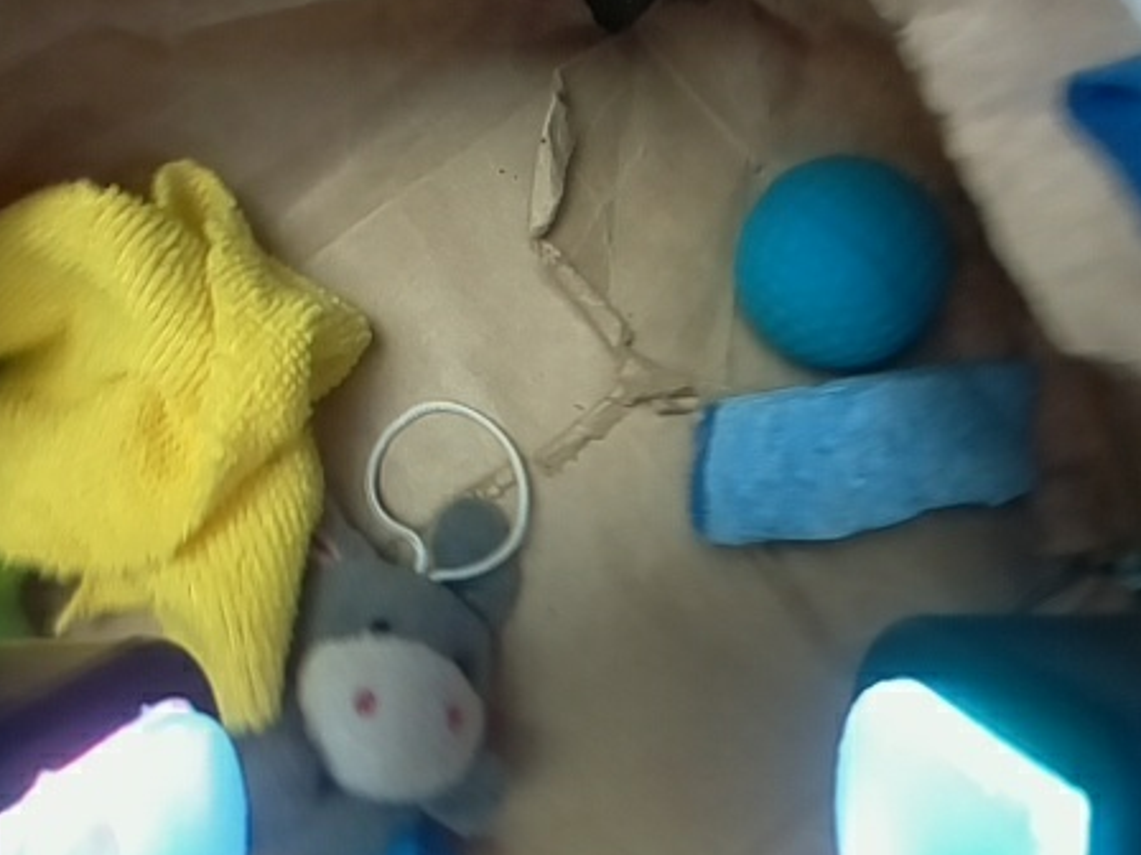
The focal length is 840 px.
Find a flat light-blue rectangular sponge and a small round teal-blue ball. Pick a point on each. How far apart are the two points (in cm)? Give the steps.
Flat light-blue rectangular sponge: at (867, 451), depth ≈ 15.0 cm
Small round teal-blue ball: at (839, 260), depth ≈ 15.3 cm
Offset across the image ≈ 3.5 cm
Depth offset = 15.3 - 15.0 = 0.3 cm
Straight-line distance = sqrt(offset across the image^2 + depth offset^2) = sqrt(3.5^2 + 0.3^2) = 3.5 cm
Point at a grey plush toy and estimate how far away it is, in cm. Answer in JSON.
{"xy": [388, 701], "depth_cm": 13.1}
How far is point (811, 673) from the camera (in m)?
0.169
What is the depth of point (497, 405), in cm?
17.5
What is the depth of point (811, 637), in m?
0.169
